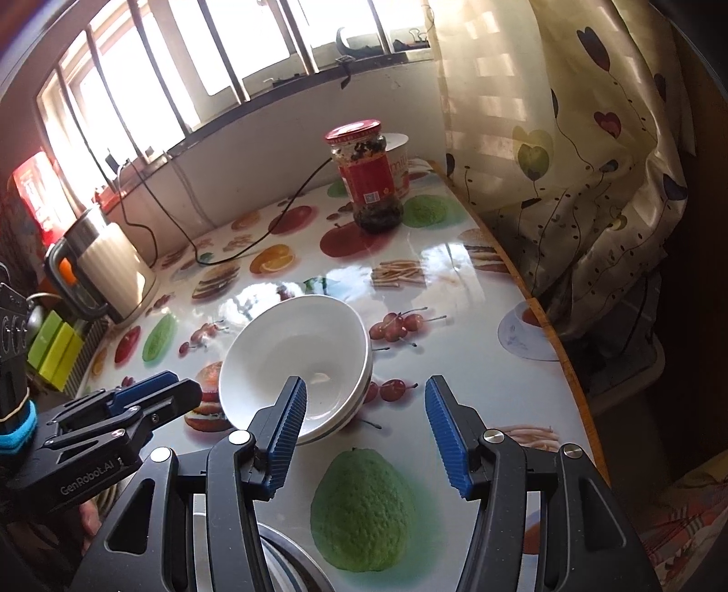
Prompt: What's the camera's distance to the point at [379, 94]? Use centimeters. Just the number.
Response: 39.0

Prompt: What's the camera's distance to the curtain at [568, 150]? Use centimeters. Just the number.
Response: 25.5

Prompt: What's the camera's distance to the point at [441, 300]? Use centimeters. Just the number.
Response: 24.4

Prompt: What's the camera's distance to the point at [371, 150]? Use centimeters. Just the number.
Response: 26.8

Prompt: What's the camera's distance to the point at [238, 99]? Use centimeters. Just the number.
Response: 37.8

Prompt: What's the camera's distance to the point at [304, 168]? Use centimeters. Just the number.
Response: 49.0

